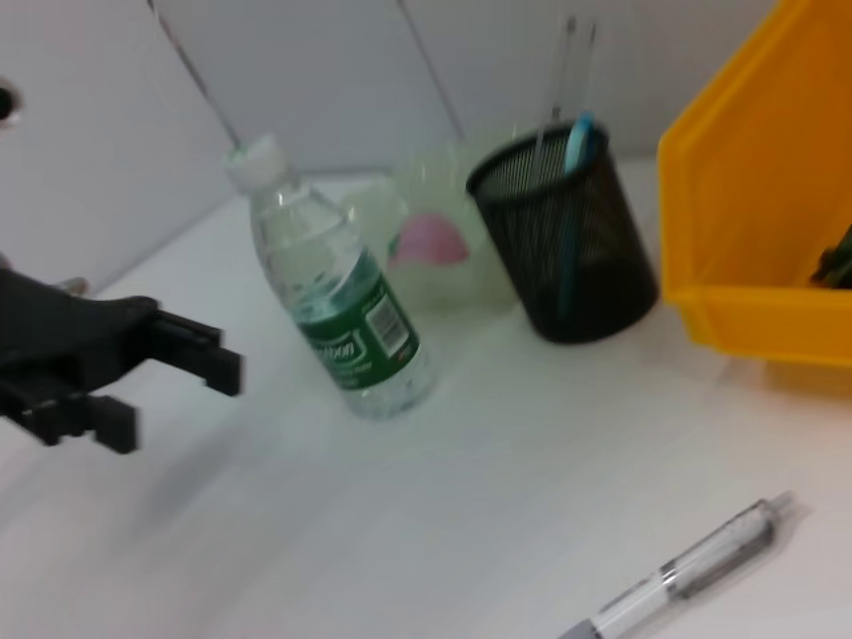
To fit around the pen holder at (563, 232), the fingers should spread 7 cm.
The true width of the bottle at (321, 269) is 6 cm.
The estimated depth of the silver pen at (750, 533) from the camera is 31 cm.
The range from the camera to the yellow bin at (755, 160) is 40 cm.
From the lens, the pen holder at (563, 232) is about 42 cm away.
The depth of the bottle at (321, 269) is 44 cm.
